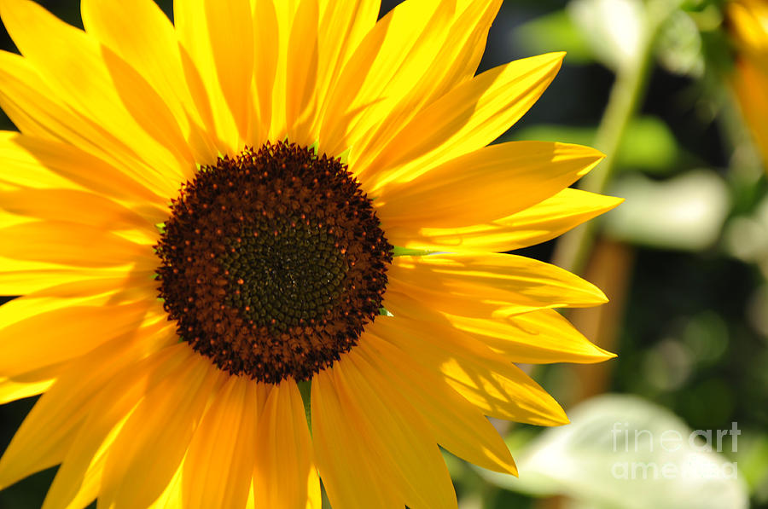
**Question:** Would a 0.09 metres slot accommodate the dark brown disc florets widthwise? (Y/N)
**Answer:** Y

**Question:** I need the actual distance from the yellow petal near (511, 225) to the dark brown disc florets near (272, 262), not the on-screen one. A rough figure will do.
**Answer:** about 0.06 metres

**Question:** how long is the yellow petal near (511, 225)
A rough figure will do.
**Answer:** about 0.06 metres

